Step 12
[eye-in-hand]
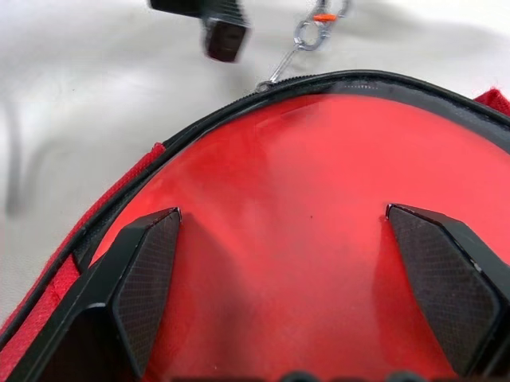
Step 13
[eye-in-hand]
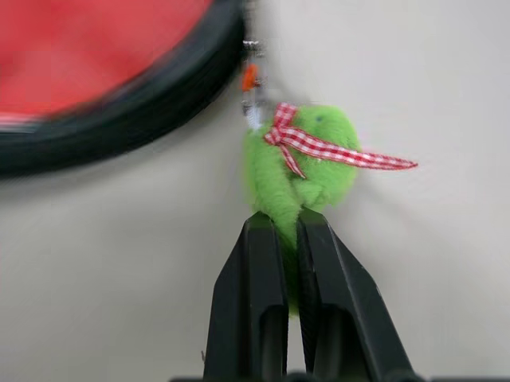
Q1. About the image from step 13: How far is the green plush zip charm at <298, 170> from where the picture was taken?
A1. ~100 millimeters

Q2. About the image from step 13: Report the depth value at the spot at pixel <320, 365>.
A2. ~68 millimeters

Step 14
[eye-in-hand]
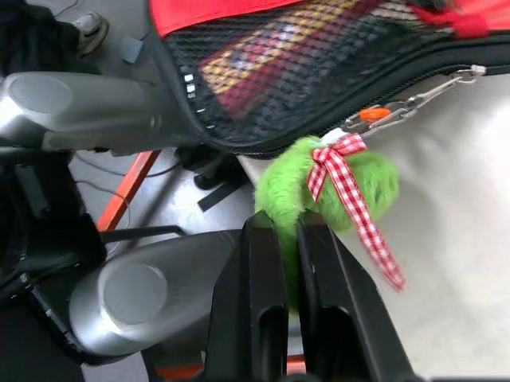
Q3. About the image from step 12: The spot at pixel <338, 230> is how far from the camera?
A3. ~104 millimeters

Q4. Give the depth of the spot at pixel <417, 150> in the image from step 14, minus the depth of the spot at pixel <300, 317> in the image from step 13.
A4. 84 millimeters

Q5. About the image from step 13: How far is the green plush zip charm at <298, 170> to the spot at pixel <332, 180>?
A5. ~12 millimeters

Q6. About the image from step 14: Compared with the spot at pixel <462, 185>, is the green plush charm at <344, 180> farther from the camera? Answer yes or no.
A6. no

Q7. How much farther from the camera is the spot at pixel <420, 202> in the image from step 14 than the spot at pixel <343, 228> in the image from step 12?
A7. 57 millimeters

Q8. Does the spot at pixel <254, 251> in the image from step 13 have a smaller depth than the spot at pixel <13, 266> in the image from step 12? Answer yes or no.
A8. yes

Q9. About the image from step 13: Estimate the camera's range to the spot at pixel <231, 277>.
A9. ~70 millimeters

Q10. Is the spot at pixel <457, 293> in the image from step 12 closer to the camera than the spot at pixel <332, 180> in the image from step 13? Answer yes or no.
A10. yes

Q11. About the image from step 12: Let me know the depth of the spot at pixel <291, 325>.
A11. ~90 millimeters

